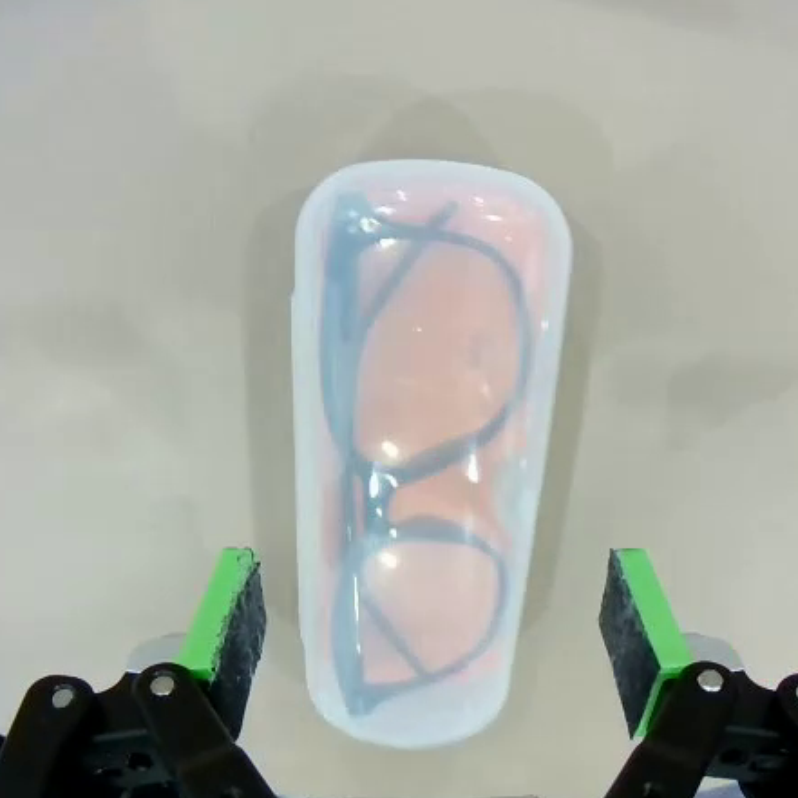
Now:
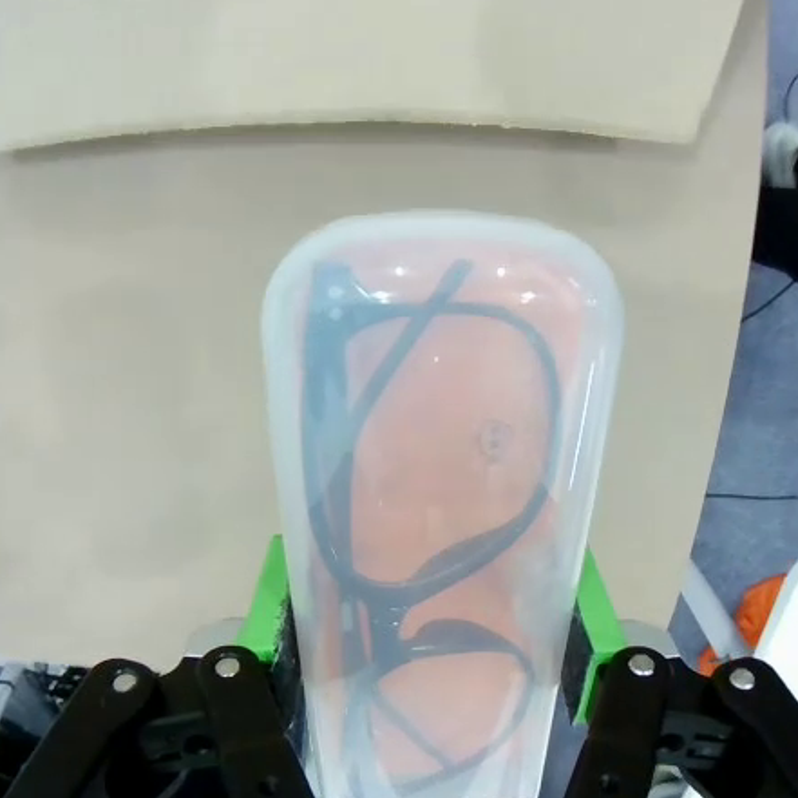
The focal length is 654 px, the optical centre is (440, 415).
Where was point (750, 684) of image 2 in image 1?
on the gripper
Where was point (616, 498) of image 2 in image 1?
[711, 555]
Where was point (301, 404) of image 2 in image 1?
moved
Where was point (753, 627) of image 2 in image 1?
hidden
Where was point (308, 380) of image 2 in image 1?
moved
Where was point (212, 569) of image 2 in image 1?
[18, 595]
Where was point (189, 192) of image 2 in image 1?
out of view
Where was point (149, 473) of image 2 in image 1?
out of view
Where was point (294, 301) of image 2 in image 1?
moved
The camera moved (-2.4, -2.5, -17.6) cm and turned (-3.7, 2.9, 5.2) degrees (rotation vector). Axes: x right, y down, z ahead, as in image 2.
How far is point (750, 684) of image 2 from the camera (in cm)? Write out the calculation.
In image 1: it moves with the camera, so can't triangulate
Estimated depth ≈ 9.5 cm
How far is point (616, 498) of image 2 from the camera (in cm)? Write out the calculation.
In image 1: (711, 555)
Lens distortion: too large to triangulate
Estimated depth ≈ 37.9 cm
